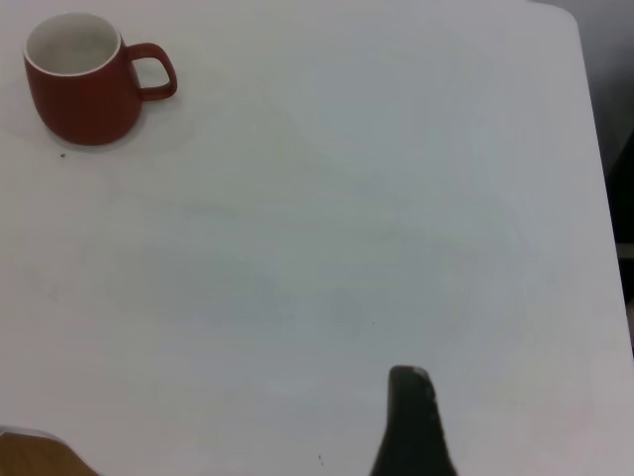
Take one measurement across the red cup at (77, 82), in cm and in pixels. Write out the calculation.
Actual size ≈ 9.9 cm
Edge pixels: (39, 114), (124, 44)
Apparent size = √((124 − 39)² + (114 − 44)²) = 110 px
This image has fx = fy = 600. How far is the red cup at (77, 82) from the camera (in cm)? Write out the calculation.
Distance = focal length × actual size ÷ apparent size = 600 × 9.9 ÷ 110 = 54.0 cm
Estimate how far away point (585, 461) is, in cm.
45.5
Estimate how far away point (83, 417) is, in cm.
44.6
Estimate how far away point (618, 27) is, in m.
0.76
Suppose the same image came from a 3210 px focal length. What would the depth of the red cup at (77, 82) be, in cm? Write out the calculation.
Distance = focal length × actual size ÷ apparent size = 3210 × 9.9 ÷ 110 = 288.9 cm
